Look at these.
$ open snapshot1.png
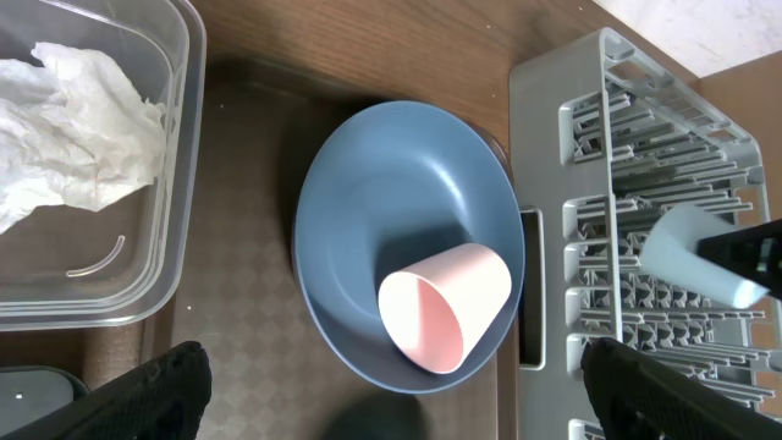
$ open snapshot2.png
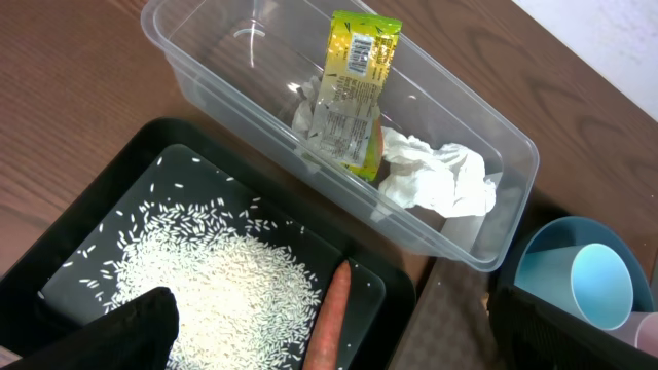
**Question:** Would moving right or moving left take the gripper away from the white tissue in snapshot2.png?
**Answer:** left

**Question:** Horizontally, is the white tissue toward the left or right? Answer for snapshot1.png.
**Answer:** left

